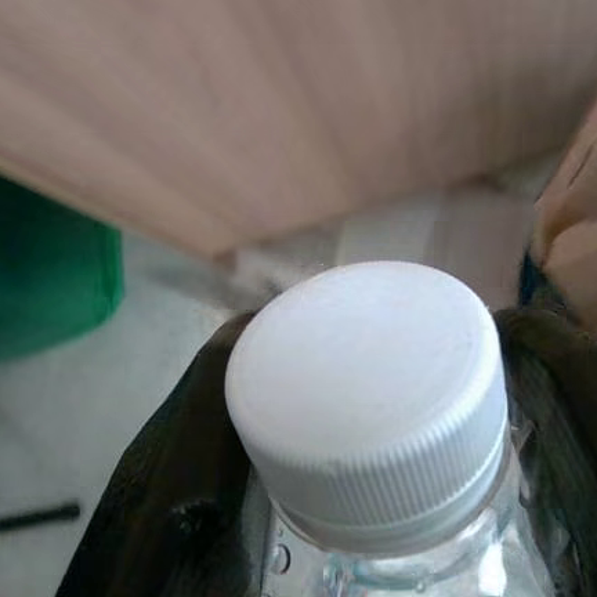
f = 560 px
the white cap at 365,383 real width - 0.031 meters
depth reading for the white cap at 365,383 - 0.063 meters
